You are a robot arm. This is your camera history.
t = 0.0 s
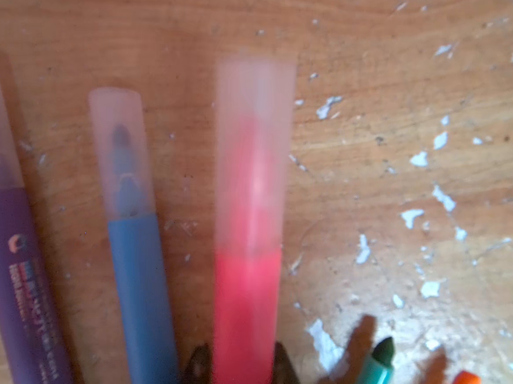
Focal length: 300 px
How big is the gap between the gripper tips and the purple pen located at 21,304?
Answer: 6.8 centimetres.
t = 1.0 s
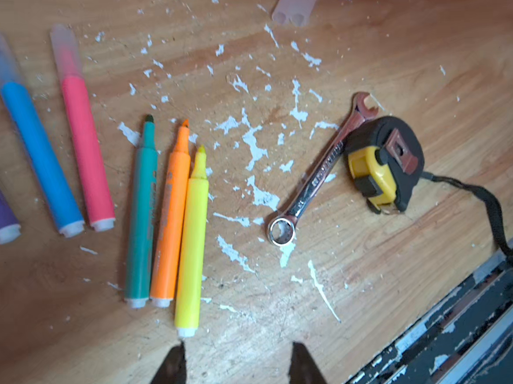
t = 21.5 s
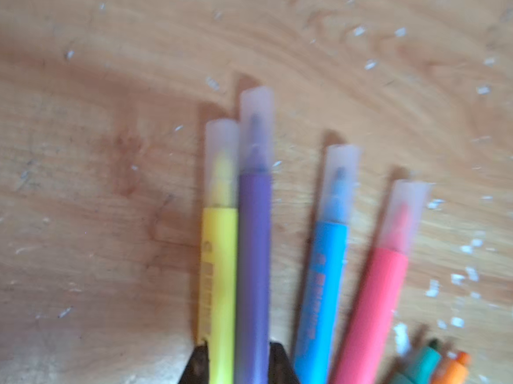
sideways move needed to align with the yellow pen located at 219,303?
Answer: 0.4 centimetres to the left.
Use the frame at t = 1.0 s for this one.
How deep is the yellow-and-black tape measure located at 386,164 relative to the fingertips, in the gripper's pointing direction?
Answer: 15.8 centimetres.
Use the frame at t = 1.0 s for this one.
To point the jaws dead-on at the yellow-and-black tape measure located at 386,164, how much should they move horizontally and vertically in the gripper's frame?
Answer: 12.5 centimetres to the right, 0.0 centimetres up.
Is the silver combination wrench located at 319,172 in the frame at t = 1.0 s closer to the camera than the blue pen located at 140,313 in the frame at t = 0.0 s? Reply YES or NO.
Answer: NO.
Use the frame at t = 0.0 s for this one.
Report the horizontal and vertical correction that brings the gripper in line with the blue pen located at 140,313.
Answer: 2.7 centimetres to the left, 1.7 centimetres up.
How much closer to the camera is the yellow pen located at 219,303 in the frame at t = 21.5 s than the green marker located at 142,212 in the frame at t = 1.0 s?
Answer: 7.5 centimetres.
